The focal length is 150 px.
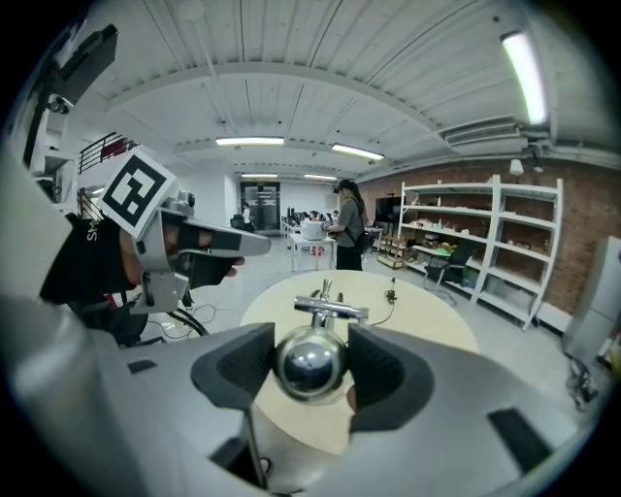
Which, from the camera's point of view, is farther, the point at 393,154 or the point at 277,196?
the point at 277,196

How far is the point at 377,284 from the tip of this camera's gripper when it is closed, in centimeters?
83.8

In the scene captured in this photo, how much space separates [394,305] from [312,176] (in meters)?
5.009

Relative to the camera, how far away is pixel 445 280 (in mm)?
1565

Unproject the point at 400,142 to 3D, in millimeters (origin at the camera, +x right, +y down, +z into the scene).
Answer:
(1913, -2354, 2464)

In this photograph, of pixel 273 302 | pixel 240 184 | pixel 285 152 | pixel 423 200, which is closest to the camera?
pixel 273 302

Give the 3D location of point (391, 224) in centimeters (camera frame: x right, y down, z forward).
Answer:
(220.3, -71.8, 373.9)

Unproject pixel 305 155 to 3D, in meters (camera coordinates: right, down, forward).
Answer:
(-0.194, -2.655, 3.676)

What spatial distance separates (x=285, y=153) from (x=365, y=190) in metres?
3.169

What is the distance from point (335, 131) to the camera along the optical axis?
2.420 meters

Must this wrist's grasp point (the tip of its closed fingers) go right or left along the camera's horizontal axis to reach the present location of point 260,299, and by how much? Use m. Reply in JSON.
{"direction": "left", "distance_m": 0.241}

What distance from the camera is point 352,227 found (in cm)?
151.7

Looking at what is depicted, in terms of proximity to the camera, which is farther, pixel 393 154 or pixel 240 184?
pixel 240 184

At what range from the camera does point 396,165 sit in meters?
3.489

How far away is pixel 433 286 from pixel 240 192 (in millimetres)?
6131

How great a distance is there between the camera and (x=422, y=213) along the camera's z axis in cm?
292.6

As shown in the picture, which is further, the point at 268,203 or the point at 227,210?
the point at 268,203

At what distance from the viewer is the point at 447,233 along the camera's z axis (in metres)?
2.021

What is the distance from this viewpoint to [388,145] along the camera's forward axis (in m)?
2.699

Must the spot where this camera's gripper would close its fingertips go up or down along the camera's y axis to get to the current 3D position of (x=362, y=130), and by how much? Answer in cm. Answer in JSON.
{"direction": "up", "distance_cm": 237.4}

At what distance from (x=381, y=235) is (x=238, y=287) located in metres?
3.915

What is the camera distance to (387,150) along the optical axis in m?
2.884

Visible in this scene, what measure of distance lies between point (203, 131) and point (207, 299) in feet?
9.996

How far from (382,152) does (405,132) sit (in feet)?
3.467

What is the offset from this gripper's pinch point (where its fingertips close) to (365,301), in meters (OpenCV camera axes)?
(0.263, 0.192, 0.555)

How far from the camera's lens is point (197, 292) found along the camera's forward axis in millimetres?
1882

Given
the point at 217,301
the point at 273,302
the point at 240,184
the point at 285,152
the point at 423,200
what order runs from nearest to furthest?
the point at 273,302, the point at 217,301, the point at 423,200, the point at 285,152, the point at 240,184
